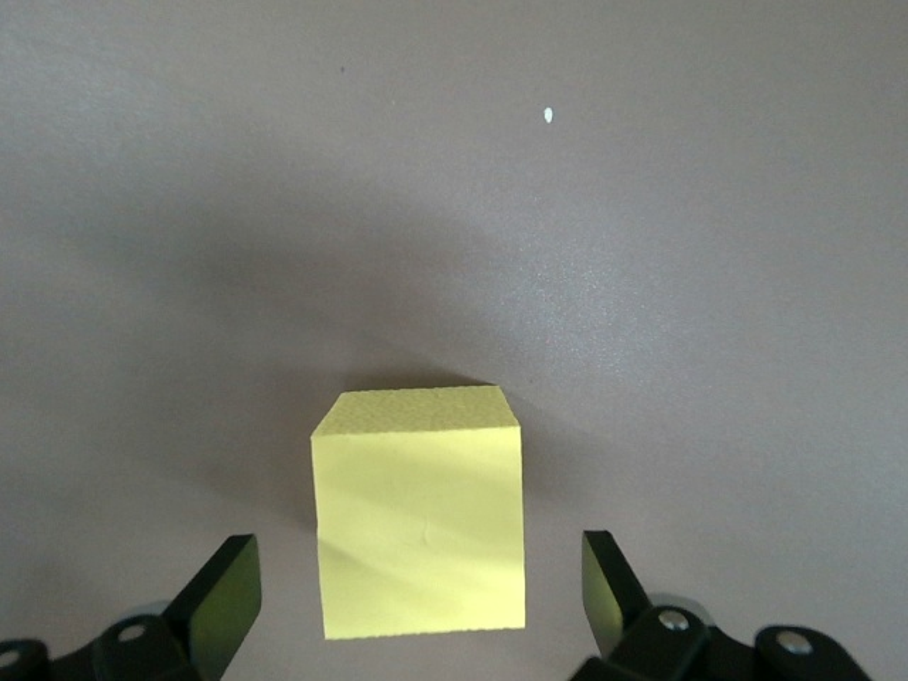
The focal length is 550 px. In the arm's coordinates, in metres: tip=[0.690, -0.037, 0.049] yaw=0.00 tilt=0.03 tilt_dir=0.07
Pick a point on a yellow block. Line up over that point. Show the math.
Yellow block: at (417, 467)
Spot straight below the gripper: (421, 542)
Gap right in the picture ≈ 0.000 m
Gap up in the picture ≈ 0.025 m
Picture right, in the arm's axes = (cos(yaw), sin(yaw)) = (cos(0.00), sin(0.00)) = (1.000, 0.000)
Picture up, in the arm's axes = (-sin(yaw), cos(yaw)) = (0.000, 1.000)
Move = gap right · picture right + gap up · picture up = 0.000 · (1.000, 0.000) + 0.025 · (0.000, 1.000) = (0.000, 0.025) m
Target = tip + move = (0.690, -0.037) + (0.000, 0.025) = (0.690, -0.012) m
Length of the move = √(0.000² + 0.025²) = 0.025 m
Lined up already (within 0.02 m)? 0.025 ≥ 0.02, so no
